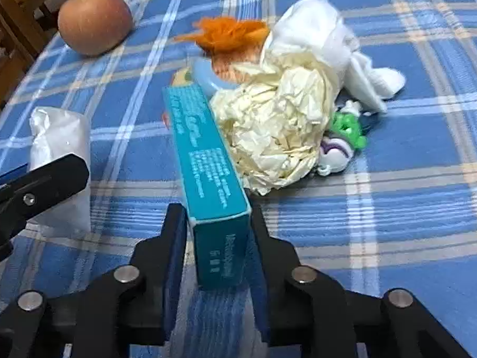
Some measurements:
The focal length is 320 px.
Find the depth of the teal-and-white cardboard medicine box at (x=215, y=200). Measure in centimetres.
10.5cm

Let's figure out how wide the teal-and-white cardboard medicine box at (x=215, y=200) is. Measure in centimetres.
1.9cm

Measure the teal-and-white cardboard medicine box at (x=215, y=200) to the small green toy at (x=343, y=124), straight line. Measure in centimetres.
8.7cm

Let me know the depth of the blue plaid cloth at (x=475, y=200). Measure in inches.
4.7in

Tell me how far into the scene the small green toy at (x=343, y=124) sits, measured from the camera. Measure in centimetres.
15.5cm

